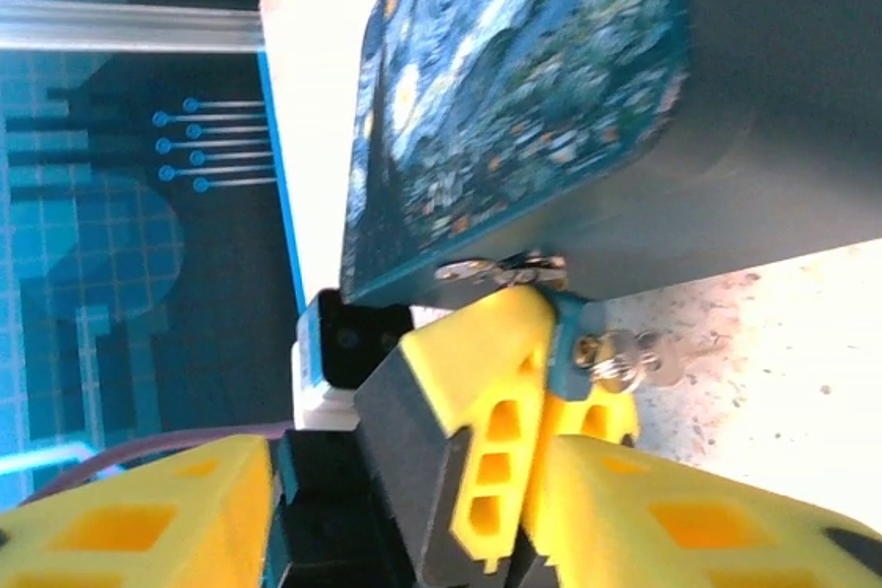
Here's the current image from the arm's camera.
**Question:** Is the key near 629,362 less than 17 cm away from the gripper tips or not? Reply YES or NO.
**Answer:** YES

**Question:** What lateral offset do the fingertips have to make up to be aligned with the padlock near 580,349, in centimeters?
**Answer:** 4.1 cm to the right

**Question:** How much reach is still needed along the approach axis to get level with the padlock near 580,349, in centimeters?
**Answer:** Around 4.9 cm

